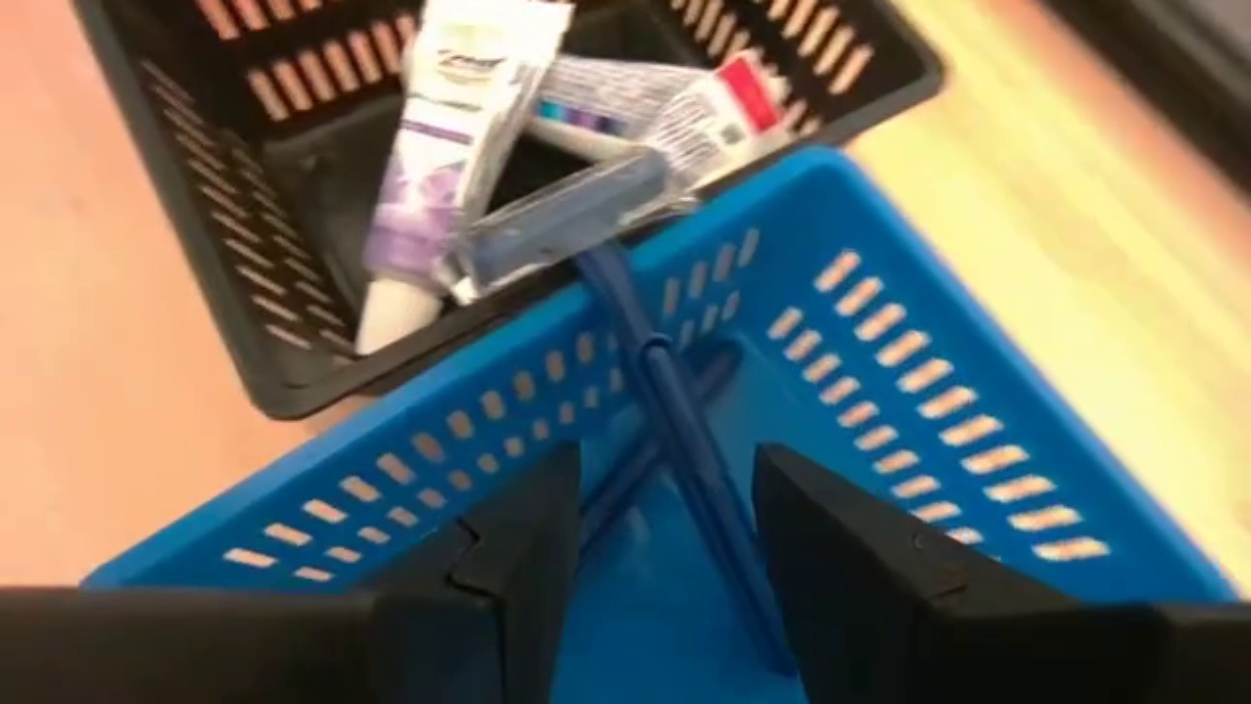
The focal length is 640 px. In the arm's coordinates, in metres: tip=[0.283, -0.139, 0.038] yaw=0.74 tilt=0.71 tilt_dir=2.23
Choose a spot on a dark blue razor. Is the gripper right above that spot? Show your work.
Dark blue razor: pixel (663, 399)
Going straight down, the gripper lands at: (676, 470)
Gap right in the image ≈ -0.003 m
Gap up in the image ≈ 0.012 m
Image right, in the arm's axes = (cos(yaw), sin(yaw)) = (cos(0.74), sin(0.74)) = (0.738, 0.674)
Image up, in the arm's axes = (-sin(yaw), cos(yaw)) = (-0.674, 0.738)
Move = gap right * image right + gap up * image up = -0.003 * (0.738, 0.674) + 0.012 * (-0.674, 0.738) = (-0.010, 0.007) m
Target = tip + move = (0.283, -0.139) + (-0.010, 0.007) = (0.273, -0.132) m
Length of the move = sqrt((-0.010)^2 + 0.007^2) = 0.012 m
Lined up (within 0.02 m)? 0.012 < 0.02, so yes
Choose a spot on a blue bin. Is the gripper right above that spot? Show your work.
Blue bin: pixel (941, 392)
Going straight down, the gripper lands at: (676, 470)
Gap right in the image ≈ 0.057 m
Gap up in the image ≈ 0.018 m
Image right, in the arm's axes = (cos(yaw), sin(yaw)) = (cos(0.74), sin(0.74)) = (0.738, 0.674)
Image up, in the arm's axes = (-sin(yaw), cos(yaw)) = (-0.674, 0.738)
Move = gap right * image right + gap up * image up = 0.057 * (0.738, 0.674) + 0.018 * (-0.674, 0.738) = (0.030, 0.052) m
Target = tip + move = (0.283, -0.139) + (0.030, 0.052) = (0.313, -0.087) m
Length of the move = sqrt(0.030^2 + 0.052^2) = 0.060 m
Lined up (within 0.02 m)? 0.060 >= 0.02, so no
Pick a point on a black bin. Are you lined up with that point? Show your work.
Black bin: pixel (237, 255)
Going straight down, the gripper lands at: (676, 470)
Gap right in the image ≈ -0.084 m
Gap up in the image ≈ 0.040 m
Image right, in the arm's axes = (cos(yaw), sin(yaw)) = (cos(0.74), sin(0.74)) = (0.738, 0.674)
Image up, in the arm's axes = (-sin(yaw), cos(yaw)) = (-0.674, 0.738)
Move = gap right * image right + gap up * image up = -0.084 * (0.738, 0.674) + 0.040 * (-0.674, 0.738) = (-0.089, -0.027) m
Target = tip + move = (0.283, -0.139) + (-0.089, -0.027) = (0.194, -0.166) m
Length of the move = sqrt((-0.089)^2 + (-0.027)^2) = 0.093 m
Lined up (within 0.02 m)? 0.093 >= 0.02, so no
